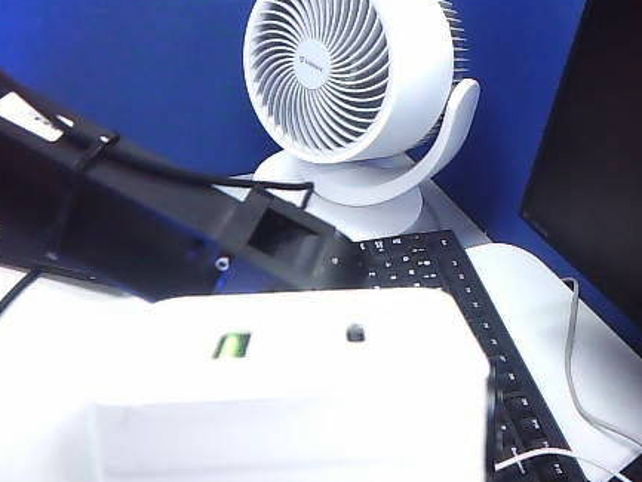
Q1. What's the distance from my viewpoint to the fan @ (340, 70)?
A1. 62.5 cm.

